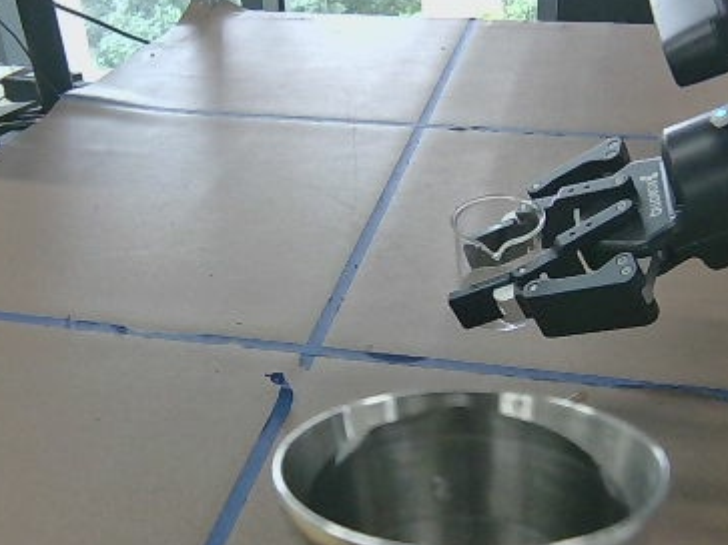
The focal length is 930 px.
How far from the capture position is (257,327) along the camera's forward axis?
0.640 m

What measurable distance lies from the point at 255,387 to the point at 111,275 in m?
0.190

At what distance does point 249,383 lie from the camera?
584 mm

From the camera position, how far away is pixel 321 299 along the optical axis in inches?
26.31

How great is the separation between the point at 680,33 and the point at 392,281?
0.323 metres

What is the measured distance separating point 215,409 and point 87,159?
426mm

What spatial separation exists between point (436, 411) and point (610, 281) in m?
0.194

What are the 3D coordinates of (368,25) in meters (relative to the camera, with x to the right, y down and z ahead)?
(0.006, -0.337, 1.274)

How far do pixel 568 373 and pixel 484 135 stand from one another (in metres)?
0.397

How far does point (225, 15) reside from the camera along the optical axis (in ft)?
4.402

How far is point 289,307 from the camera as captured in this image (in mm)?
659

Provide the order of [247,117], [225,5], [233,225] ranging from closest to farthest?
[233,225], [247,117], [225,5]

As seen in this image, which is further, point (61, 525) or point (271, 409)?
point (271, 409)

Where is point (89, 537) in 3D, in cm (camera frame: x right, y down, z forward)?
(-14.0, 13.5, 47.7)

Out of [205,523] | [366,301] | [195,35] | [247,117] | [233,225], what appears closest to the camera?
[205,523]

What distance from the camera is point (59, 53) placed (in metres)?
1.111

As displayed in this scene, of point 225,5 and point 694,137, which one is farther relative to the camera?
point 225,5

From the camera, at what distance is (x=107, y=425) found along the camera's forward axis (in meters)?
0.555

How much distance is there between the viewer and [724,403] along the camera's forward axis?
547 millimetres

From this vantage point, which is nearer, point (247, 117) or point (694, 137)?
point (694, 137)

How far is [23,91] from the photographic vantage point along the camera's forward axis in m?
1.258

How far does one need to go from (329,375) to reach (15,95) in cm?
86.8

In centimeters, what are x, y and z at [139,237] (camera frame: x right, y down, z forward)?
(-18.1, -2.8, 76.0)
